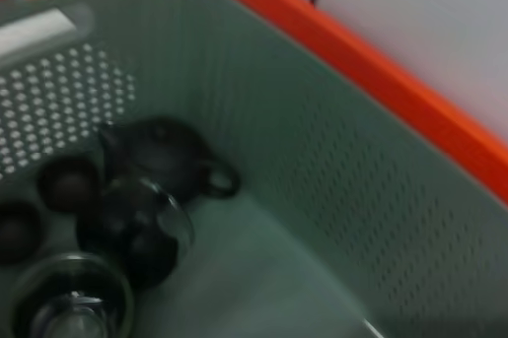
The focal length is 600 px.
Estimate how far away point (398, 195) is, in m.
0.350
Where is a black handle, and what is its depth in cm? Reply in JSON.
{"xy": [218, 191], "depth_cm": 46.2}
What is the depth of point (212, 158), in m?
0.457
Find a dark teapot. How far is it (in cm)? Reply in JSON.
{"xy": [161, 151], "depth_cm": 43.3}
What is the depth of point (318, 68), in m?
0.350
